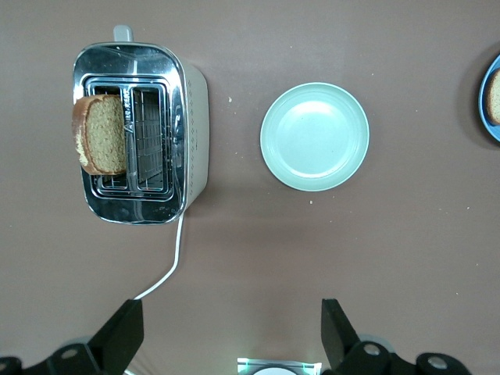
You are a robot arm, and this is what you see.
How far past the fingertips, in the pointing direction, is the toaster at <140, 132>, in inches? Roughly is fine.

11

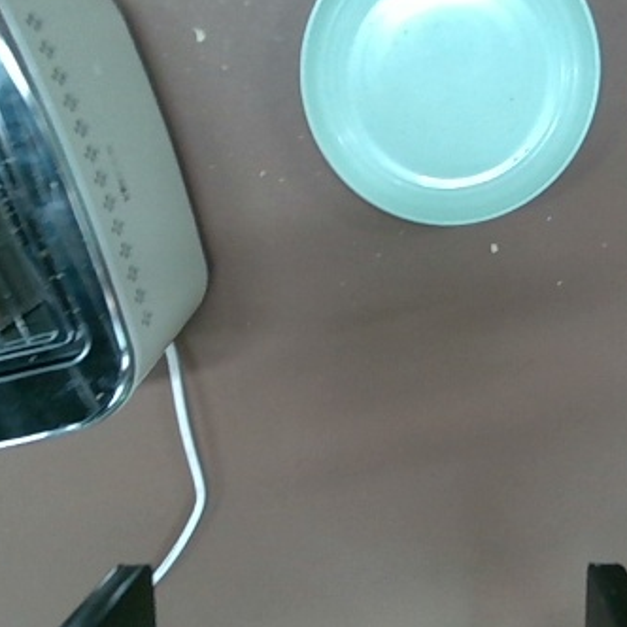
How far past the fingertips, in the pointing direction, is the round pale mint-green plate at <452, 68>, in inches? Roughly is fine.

14

